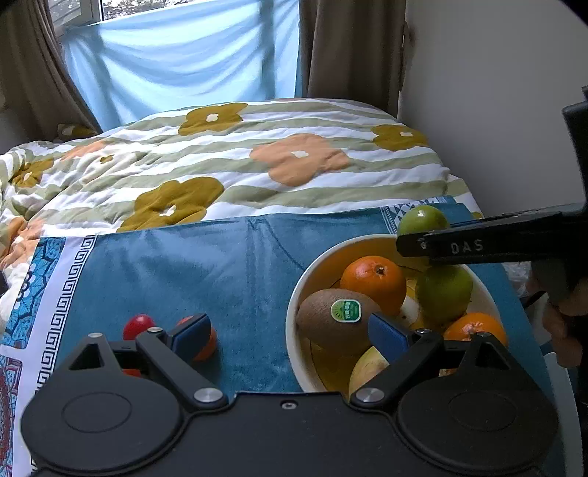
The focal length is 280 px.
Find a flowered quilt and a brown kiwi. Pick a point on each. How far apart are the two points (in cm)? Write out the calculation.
Flowered quilt: at (301, 156), depth ≈ 76.7 cm
Brown kiwi: at (315, 321), depth ≈ 18.9 cm
Difference across the image ≈ 33.4 cm
Depth difference = 76.7 − 18.9 = 57.8 cm
Total distance = √(difference across the image² + depth difference²) = √(33.4² + 57.8²) = 66.8 cm
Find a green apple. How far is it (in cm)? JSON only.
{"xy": [444, 288], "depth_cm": 20.3}
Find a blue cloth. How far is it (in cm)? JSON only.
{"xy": [199, 53], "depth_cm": 107.3}
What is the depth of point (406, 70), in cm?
102.4
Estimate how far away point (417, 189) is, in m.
0.657
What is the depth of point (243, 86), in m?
1.264
